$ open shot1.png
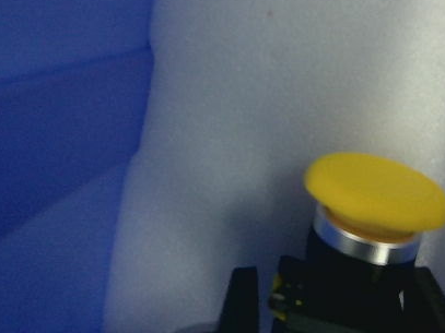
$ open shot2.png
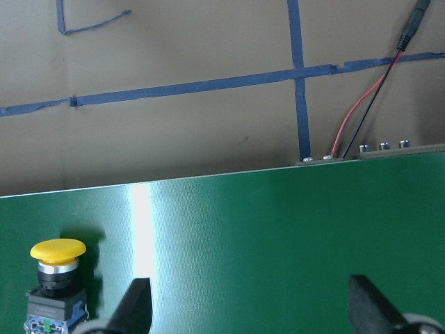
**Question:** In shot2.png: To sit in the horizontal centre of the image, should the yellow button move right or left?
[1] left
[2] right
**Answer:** 2

